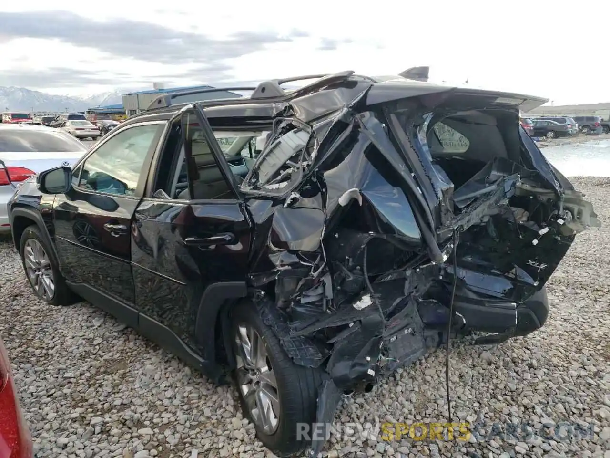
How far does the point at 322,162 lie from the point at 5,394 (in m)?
1.68

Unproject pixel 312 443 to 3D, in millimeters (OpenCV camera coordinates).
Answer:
(37, 1081, 2303)

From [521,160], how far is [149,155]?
242cm

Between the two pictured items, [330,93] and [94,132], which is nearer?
[330,93]

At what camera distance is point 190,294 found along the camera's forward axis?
2.72 m

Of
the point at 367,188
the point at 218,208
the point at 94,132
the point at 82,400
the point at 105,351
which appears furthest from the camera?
the point at 94,132

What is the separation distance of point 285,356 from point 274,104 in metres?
1.39

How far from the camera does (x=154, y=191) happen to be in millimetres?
2949

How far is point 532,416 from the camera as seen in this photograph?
2.82 m

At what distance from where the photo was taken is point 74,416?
112 inches

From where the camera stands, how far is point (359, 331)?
235 cm

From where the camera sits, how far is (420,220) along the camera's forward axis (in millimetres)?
2115

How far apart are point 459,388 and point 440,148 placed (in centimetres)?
162

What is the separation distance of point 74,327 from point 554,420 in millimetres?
3750

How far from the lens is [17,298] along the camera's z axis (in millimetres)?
4645

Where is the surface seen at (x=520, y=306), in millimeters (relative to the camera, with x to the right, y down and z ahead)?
(1462, 525, 3094)

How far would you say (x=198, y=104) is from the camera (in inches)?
109

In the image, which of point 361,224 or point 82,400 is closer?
point 361,224

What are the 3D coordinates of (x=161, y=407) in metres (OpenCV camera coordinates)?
(-0.92, 1.14, 2.93)

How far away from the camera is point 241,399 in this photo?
2.78 metres

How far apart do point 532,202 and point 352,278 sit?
4.92ft

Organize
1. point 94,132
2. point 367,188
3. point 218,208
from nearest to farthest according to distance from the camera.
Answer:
point 367,188, point 218,208, point 94,132
